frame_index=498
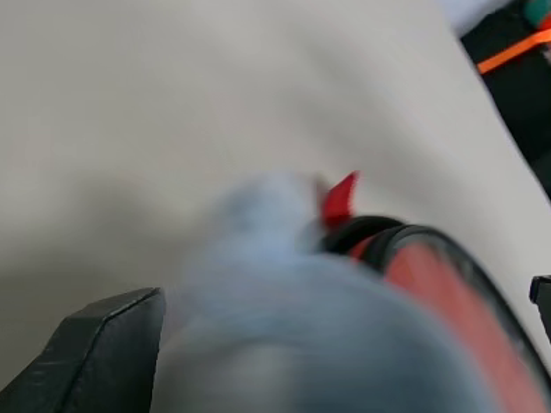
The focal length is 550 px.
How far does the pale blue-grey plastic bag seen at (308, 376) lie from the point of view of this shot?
Around 9.3 cm
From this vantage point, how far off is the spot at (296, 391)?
Around 9.1 cm
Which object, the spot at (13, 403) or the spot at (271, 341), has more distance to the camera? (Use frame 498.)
The spot at (271, 341)
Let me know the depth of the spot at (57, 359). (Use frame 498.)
Around 7.0 cm
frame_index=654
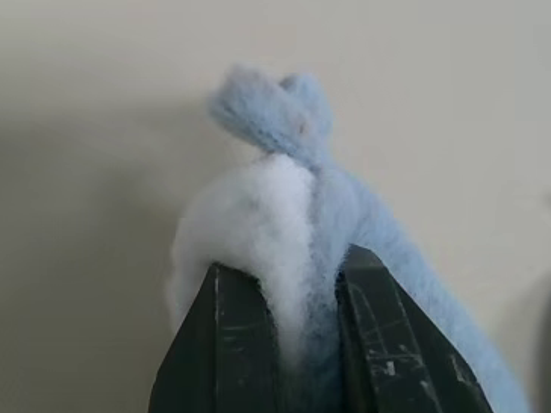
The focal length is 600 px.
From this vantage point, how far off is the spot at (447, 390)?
Around 6.5 cm
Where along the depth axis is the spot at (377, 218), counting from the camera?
Around 9.6 cm
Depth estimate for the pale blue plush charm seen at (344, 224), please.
Around 8.4 cm
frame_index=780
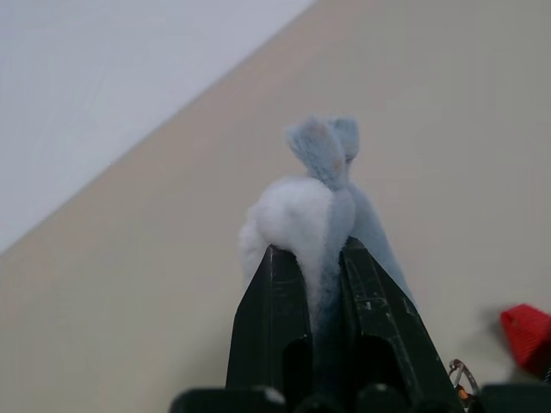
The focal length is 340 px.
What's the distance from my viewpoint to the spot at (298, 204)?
Around 8.2 cm
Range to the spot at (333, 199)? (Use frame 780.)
Around 8.4 cm
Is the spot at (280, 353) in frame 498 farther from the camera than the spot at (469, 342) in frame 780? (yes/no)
No
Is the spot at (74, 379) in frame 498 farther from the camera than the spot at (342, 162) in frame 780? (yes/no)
No
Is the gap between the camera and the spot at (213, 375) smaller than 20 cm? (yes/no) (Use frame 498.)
Yes
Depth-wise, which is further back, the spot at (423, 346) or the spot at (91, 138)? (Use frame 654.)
The spot at (91, 138)
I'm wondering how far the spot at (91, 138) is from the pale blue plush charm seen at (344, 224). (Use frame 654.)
Around 8.0 cm
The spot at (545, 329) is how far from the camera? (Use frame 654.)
Around 16.4 cm
